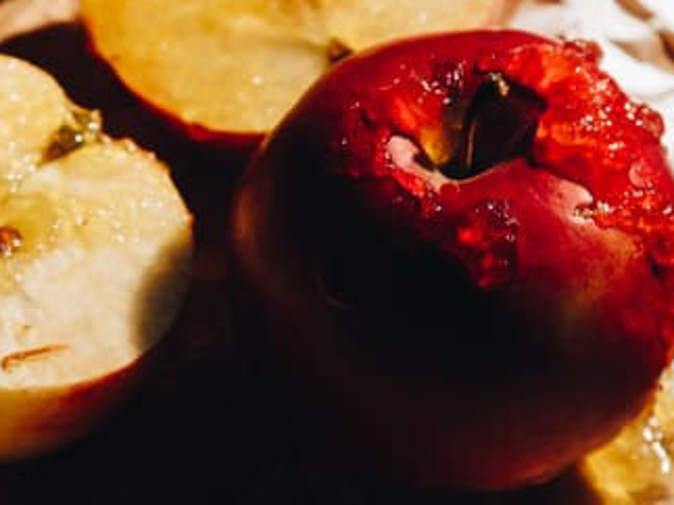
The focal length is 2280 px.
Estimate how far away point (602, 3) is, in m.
0.427
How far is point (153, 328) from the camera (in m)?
0.352
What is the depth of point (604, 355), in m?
0.333
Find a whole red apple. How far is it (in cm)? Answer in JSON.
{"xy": [466, 259], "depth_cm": 32.5}
